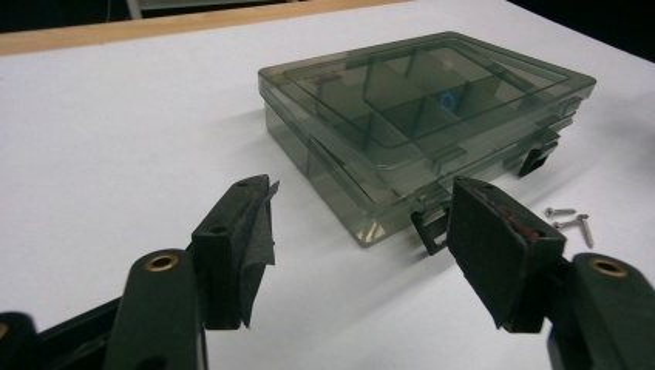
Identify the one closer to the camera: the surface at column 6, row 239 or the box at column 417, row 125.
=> the surface at column 6, row 239
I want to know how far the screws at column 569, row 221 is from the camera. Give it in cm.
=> about 22.8 cm
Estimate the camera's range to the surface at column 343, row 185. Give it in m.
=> about 0.180 m
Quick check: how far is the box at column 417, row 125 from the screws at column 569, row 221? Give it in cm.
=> about 12.2 cm
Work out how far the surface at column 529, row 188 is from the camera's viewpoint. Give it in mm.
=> about 246 mm
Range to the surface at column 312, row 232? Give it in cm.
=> about 19.9 cm
